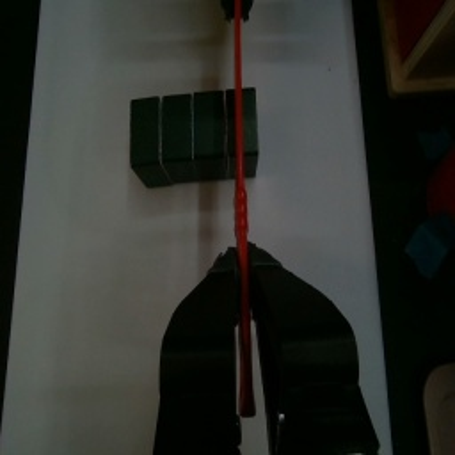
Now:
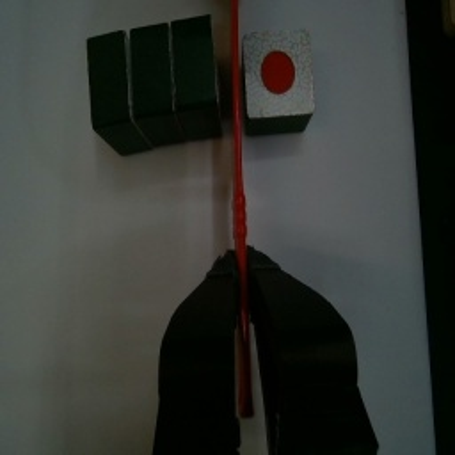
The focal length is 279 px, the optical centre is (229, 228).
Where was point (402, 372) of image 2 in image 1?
[366, 358]
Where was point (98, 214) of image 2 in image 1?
[124, 231]
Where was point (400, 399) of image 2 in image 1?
[365, 380]
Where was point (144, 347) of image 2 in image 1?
[159, 338]
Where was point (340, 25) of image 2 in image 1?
[314, 89]
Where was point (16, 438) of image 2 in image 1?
[52, 413]
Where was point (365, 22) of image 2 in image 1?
[333, 87]
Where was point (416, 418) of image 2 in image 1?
[378, 396]
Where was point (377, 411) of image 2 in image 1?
hidden
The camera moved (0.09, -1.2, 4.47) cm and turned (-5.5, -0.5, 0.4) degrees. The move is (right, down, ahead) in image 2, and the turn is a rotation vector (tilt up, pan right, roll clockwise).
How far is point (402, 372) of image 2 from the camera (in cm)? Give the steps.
Same point in image 1: (366, 358)
Lens distortion: small, but non-square pixels can throw off triangulation
Depth ≈ 15.8 cm
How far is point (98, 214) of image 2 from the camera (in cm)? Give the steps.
Same point in image 1: (124, 231)
Lens distortion: small
With the camera's turn undone = (124, 231) rotated by (5.5, 0.5, -0.4) degrees = (126, 205)
Disparity in x = 126 - 98 = 28 px
Pixels from centre = 126 - 229 = -103 px
Depth = (focal length · move right - pixels from centre · move ahead) / disparity = (279 · 0.09 - (-103) · 4.47) / 28 = (25.11 - (-460.41)) / 28 = 485.52 / 28 = 17.3 cm
